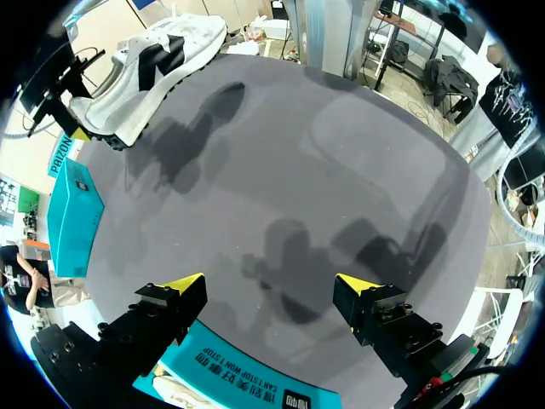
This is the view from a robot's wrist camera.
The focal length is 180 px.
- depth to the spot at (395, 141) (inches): 12
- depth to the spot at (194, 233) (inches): 12
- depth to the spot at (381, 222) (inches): 11
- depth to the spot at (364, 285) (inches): 3
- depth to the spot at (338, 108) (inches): 13
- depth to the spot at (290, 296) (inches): 10
